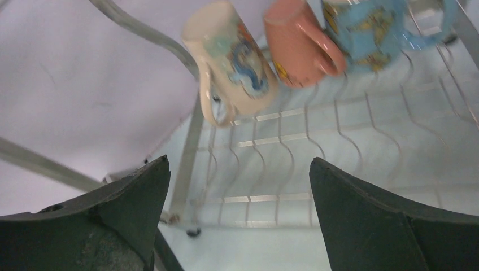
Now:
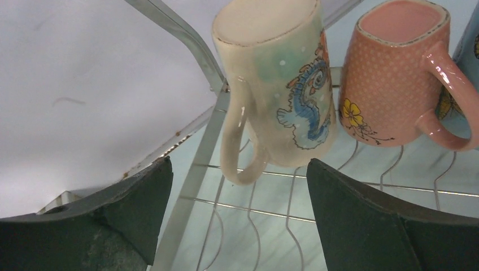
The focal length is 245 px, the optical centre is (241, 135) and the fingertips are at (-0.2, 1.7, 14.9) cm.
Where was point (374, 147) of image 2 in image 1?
[302, 90]
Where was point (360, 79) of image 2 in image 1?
[274, 47]
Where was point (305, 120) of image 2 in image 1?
[247, 77]
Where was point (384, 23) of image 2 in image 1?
[277, 13]
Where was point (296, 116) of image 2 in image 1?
[239, 74]
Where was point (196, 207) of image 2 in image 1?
[197, 155]
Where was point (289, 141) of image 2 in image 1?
[243, 94]
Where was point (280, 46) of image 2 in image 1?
[214, 34]
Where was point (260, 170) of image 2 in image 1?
[231, 116]
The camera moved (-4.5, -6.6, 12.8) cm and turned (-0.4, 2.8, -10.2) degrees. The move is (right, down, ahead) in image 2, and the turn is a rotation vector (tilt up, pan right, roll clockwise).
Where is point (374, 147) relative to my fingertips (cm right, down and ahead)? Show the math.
Match in image 1: (302, 90)
Lens distortion: small
With the camera's turn undone = (302, 90) rotated by (0.4, -2.8, 10.2) degrees = (297, 99)
Disparity in x = 297 − 374 = -77 px
Pixels from centre = 297 − 241 = 56 px
Depth = (focal length × move right − pixels from centre × move ahead) / disparity = (245 × (-4.5) − 56 × 12.8) / (-77) = (-1102.5 − 716.8) / (-77) = -1819.3 / (-77) = 23.6 cm
Right of the camera ≈ 13.0 cm
Down from the camera ≈ 1.2 cm
Offset = (right, down, depth) − fingertips = (13.0, 1.2, 23.6) − (-0.2, 1.7, 14.9) = (13.2, -0.5, 8.7) cm
If I closed now, would that point be between the fingertips? no
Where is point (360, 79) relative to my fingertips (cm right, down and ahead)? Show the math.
Match in image 1: (274, 47)
Lens distortion: small
With the camera's turn undone = (274, 47) rotated by (0.4, -2.8, 10.2) degrees = (277, 52)
Disparity in x = 277 − 360 = -83 px
Pixels from centre = 277 − 241 = 36 px
Depth = (focal length × move right − pixels from centre × move ahead) / disparity = (245 × (-4.5) − 36 × 12.8) / (-83) = (-1102.5 − 460.8) / (-83) = -1563.3 / (-83) = 18.8 cm
Right of the camera = (x − centre x) × depth / focal length = (360 − 241) × 18.8 / 245 = 9.1 cm
Down from the camera = (y − centre y) × depth / focal length = (79 − 135) × 18.8 / 245 = -4.3 cm
Offset = (right, down, depth) − fingertips = (9.1, -4.3, 18.8) − (-0.2, 1.7, 14.9) = (9.3, -6.0, 3.9) cm
If I closed now, would that point be between the fingertips? no
